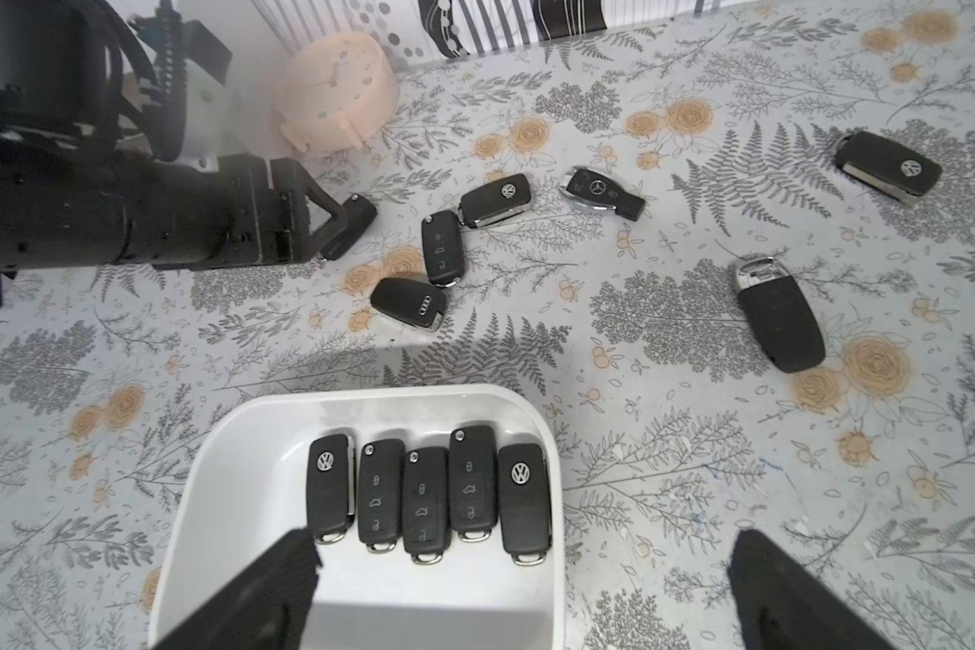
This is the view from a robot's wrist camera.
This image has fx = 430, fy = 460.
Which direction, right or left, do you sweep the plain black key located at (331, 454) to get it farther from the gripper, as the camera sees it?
left
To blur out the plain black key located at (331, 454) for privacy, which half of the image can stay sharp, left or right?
right
